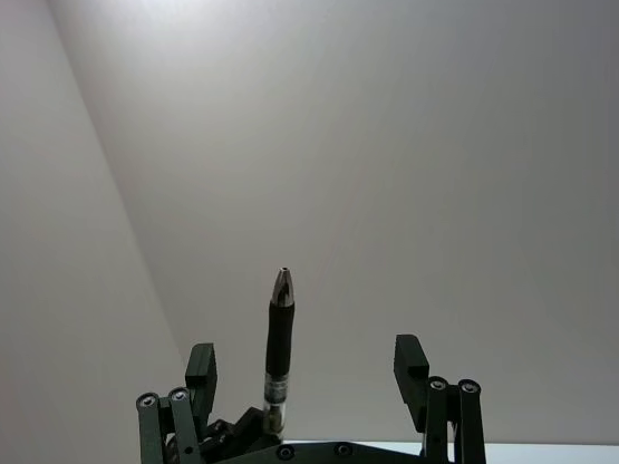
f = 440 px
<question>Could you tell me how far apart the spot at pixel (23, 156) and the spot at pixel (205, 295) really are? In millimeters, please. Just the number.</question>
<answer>414</answer>
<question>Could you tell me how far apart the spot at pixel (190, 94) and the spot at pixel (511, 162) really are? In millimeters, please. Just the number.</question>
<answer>498</answer>
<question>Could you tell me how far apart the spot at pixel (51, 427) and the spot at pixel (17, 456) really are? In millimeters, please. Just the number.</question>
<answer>58</answer>
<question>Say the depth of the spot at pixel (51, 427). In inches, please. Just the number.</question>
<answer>28.4</answer>
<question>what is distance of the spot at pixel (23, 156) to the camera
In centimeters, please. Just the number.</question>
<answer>76.6</answer>
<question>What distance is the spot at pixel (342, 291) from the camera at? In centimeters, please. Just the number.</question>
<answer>63.5</answer>
